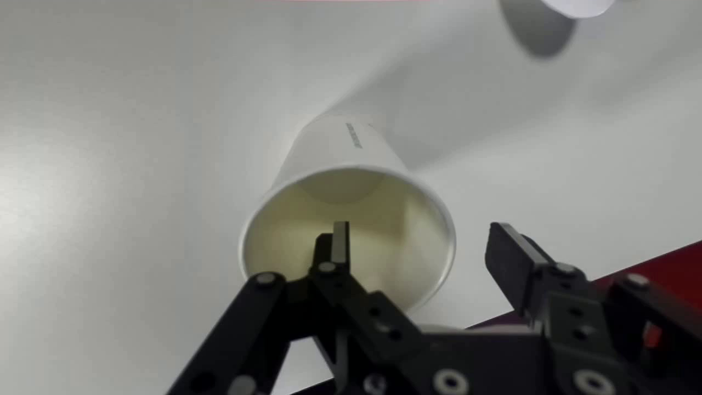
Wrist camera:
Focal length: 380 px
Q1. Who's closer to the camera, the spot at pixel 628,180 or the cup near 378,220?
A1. The cup near 378,220

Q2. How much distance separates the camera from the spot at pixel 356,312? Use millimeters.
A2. Approximately 92 mm

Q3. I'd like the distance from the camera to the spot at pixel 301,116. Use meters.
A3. Approximately 0.201 m

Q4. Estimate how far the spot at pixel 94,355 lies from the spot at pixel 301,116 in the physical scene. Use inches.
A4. Approximately 9.8 in

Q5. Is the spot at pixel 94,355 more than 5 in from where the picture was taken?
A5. Yes

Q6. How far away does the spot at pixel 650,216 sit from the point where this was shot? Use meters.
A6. Approximately 0.245 m

